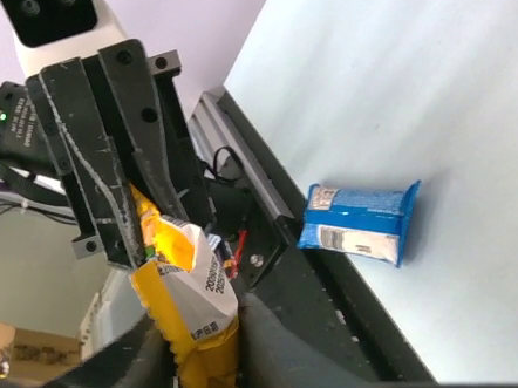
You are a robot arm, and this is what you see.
Is the blue bag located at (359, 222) sitting left or right of the fingertips? Answer in a sentence. Answer: It's right for the blue bag.
How far is it, along the gripper's heading, from the fingertips to the blue bag? Tell me briefly. Answer: Still 165 millimetres.
